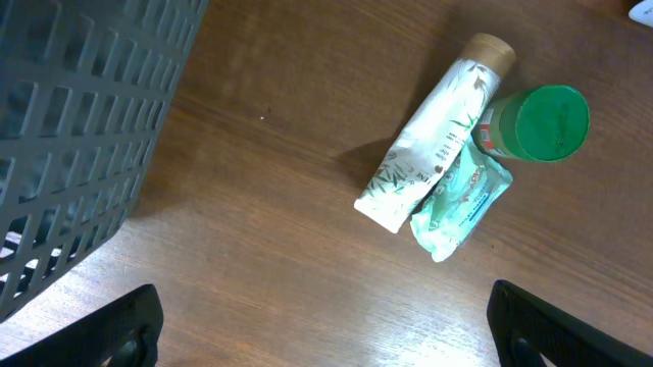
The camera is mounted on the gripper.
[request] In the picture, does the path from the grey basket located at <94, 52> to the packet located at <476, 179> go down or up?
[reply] Down.
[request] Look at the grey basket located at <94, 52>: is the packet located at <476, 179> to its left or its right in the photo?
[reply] Right.
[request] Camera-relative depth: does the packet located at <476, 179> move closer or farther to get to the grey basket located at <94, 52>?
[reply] Closer.
